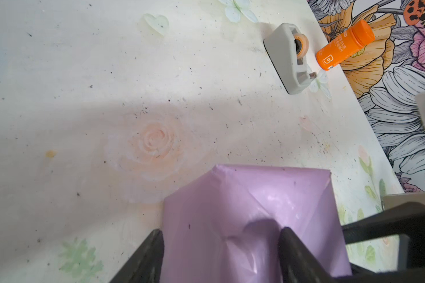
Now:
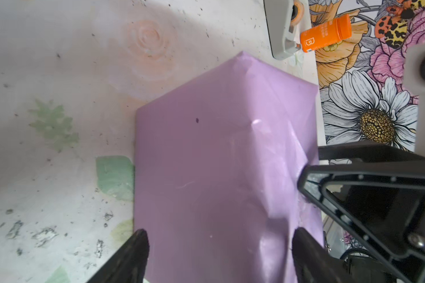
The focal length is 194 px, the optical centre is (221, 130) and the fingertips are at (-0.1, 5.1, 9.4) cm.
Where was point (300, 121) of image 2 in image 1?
[298, 223]
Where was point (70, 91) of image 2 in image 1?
[90, 223]
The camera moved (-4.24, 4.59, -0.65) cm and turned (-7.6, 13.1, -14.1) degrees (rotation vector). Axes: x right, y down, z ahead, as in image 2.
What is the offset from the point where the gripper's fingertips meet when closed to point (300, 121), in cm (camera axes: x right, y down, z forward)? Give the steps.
In image 1: (298, 223)
Lens distortion: small
With the camera's turn undone = (298, 223) rotated by (7.6, -13.1, 14.1) degrees = (229, 199)
Shift in y = 199 − 121 = 78 px
Pixels from centre = 199 − 130 = 69 px
Depth = (focal length × move down − pixels from centre × move ahead) ÷ shift = (194 × 4.59 − 69 × (-0.65)) ÷ 78 = (890.46 − (-44.85)) ÷ 78 = 935.31 ÷ 78 = 12.0 cm
Right of the camera = (x − centre x) × depth ÷ focal length = (300 − 221) × 12.0 ÷ 194 = 4.9 cm
Down from the camera = (y − centre y) × depth ÷ focal length = (121 − 130) × 12.0 ÷ 194 = -0.6 cm
From the fingertips = (right, down, depth) − fingertips = (4.9, -0.6, 12.0) − (-0.1, 5.1, 9.4) = (5.0, -5.7, 2.6) cm
If I closed now, would that point be between the fingertips? no
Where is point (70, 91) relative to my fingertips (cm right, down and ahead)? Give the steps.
In image 1: (90, 223)
Lens distortion: small, but non-square pixels can throw off triangulation
Depth ≈ 14.3 cm
Right of the camera ≈ -11.2 cm
Down from the camera ≈ -2.7 cm
From the fingertips = (right, down, depth) − fingertips = (-11.2, -2.7, 14.3) − (-0.1, 5.1, 9.4) = (-11.1, -7.8, 4.9) cm
If I closed now, would that point be between the fingertips? no
